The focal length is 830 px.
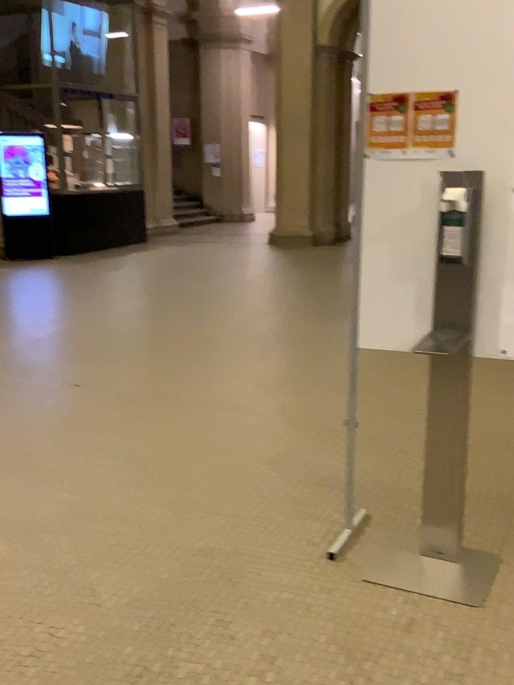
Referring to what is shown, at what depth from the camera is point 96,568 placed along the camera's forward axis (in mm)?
2871

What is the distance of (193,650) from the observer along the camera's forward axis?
2.38 m

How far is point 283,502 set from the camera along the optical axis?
136 inches

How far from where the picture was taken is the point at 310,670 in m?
2.28

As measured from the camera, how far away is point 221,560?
2941 millimetres

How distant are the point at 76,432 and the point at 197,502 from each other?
1.12 meters

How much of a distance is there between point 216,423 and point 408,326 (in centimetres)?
179

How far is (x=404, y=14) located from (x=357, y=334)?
1053mm

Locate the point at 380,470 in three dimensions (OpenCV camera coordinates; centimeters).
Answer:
(57, 59, 378)

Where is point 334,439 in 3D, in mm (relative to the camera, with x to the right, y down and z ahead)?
(391, 494, 4188)

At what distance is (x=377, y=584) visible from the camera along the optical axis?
109 inches

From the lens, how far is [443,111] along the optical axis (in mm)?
2716

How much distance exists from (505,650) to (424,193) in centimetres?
146

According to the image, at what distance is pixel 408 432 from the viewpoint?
4320 mm

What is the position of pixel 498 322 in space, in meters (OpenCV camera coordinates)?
(0.80, -0.06, 2.76)

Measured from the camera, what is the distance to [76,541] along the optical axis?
308cm

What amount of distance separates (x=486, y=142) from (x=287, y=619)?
5.34ft
